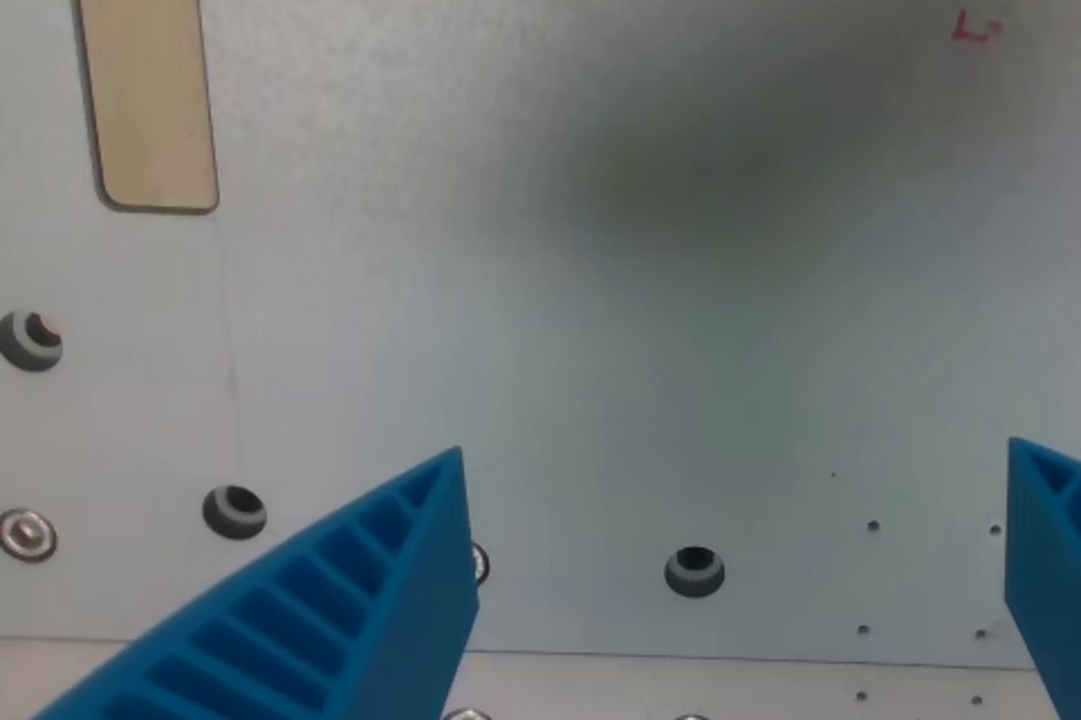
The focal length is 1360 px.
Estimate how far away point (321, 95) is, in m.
0.35
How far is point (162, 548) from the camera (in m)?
0.40
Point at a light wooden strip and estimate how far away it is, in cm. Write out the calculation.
Location: (140, 19)
Edges: (77, 26), (197, 14)
Apparent span = sqrt((197 - 77)**2 + (26 - 14)**2) = 121 px
True span ~ 3.0 cm
Distance from the camera = focal length * true span / apparent span = 1360 * 3.0 / 121 = 33.7 cm
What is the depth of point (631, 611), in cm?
41.6
